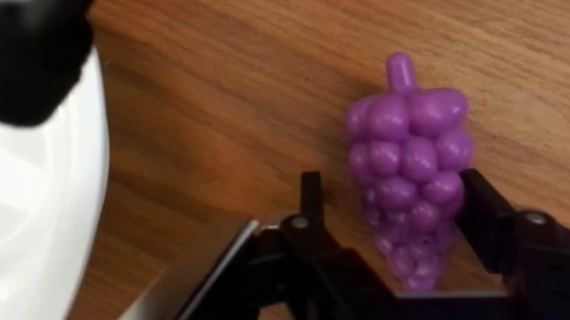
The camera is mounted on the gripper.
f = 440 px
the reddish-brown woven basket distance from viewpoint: Not visible
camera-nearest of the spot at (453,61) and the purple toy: The purple toy
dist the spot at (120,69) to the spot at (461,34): 15.2 centimeters
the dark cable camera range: Dark cable not found
